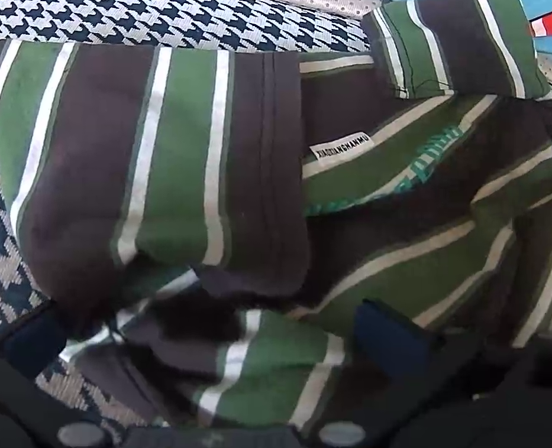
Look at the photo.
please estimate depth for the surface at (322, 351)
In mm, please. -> Around 141 millimeters
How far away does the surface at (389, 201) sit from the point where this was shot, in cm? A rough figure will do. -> Around 21 centimeters
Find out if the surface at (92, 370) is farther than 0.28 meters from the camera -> No
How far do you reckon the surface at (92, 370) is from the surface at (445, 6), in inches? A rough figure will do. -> Around 11 inches
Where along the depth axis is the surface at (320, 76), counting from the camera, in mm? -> Around 233 millimeters
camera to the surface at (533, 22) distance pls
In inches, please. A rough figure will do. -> Around 14 inches
